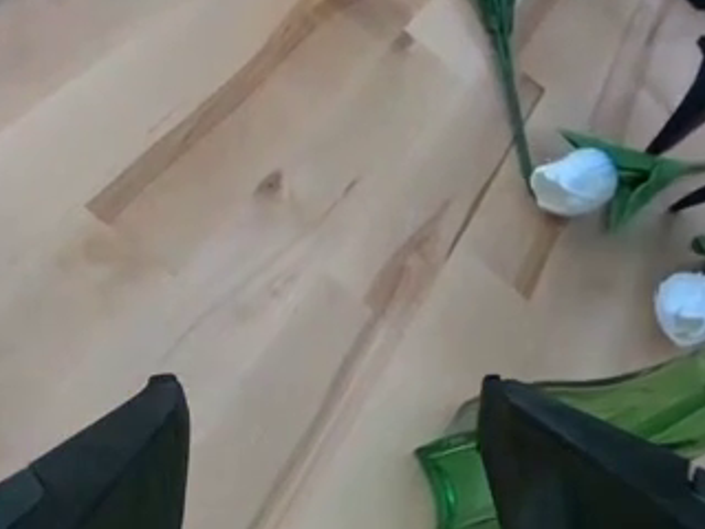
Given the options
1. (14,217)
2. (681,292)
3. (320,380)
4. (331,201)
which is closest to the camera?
(14,217)

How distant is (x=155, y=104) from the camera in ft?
1.000

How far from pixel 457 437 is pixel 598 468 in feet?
0.642

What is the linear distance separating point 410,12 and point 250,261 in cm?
21.4

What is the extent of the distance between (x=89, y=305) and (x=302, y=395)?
0.280 feet

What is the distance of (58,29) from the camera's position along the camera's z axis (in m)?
0.300

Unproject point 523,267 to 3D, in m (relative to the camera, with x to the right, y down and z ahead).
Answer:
(0.082, 0.002, 0.359)

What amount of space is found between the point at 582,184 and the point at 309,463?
208 mm

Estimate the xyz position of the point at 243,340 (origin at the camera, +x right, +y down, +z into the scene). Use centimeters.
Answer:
(-4.2, 2.9, 26.8)

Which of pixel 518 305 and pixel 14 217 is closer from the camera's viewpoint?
pixel 14 217

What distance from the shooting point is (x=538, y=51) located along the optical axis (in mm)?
465

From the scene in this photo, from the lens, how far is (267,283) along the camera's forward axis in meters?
0.286

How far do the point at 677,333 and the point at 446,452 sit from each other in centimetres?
15.8

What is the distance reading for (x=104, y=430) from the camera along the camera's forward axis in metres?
0.082

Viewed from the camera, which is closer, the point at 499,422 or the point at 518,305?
the point at 499,422

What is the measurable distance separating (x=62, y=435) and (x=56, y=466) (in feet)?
0.542

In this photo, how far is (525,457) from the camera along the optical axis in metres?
0.093

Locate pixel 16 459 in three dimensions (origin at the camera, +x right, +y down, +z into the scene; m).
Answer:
(-0.104, 0.061, 0.210)

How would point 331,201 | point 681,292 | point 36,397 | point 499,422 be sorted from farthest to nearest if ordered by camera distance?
point 681,292 > point 331,201 > point 36,397 > point 499,422

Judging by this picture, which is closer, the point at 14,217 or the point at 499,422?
the point at 499,422

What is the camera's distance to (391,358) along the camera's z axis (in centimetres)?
29.6

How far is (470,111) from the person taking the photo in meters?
0.402

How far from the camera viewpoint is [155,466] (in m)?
0.081
